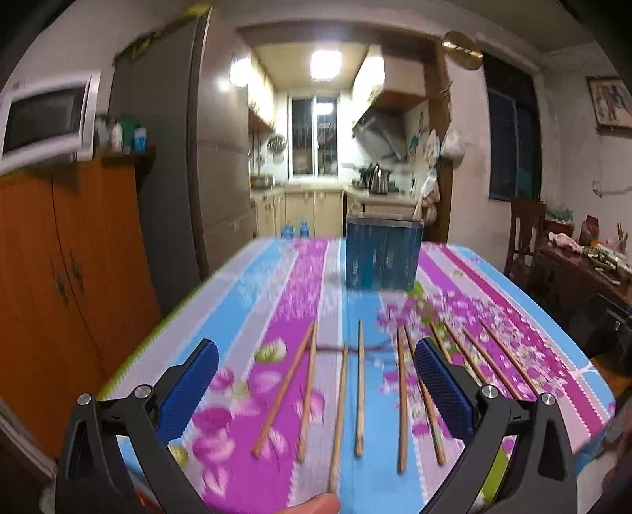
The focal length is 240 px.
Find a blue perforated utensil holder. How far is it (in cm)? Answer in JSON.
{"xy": [382, 255], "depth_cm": 45.0}
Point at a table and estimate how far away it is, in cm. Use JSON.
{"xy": [277, 285], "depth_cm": 51.4}
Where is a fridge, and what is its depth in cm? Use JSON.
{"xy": [178, 158], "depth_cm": 77.3}
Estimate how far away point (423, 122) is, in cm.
161.8
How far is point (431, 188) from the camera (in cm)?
149.2
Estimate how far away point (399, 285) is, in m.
0.473
